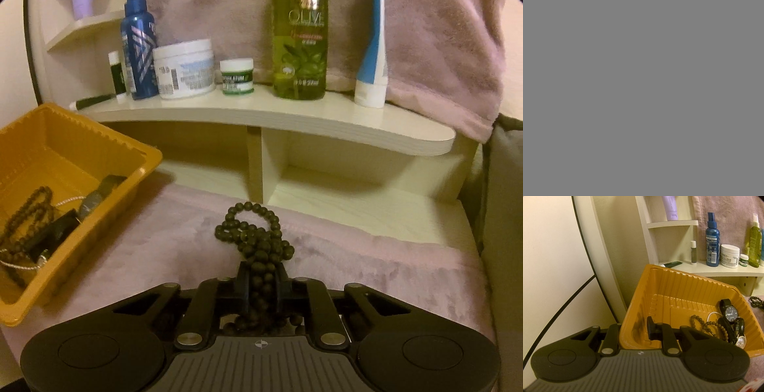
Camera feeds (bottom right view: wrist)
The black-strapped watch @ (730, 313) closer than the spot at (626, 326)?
No
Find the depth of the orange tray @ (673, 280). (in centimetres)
Around 24.2 cm
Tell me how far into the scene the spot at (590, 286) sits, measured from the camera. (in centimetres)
Around 35.6 cm
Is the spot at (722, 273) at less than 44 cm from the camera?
Yes
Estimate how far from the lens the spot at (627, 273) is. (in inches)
Around 16.4 in
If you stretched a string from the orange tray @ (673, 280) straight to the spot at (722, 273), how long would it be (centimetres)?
Around 14.8 cm
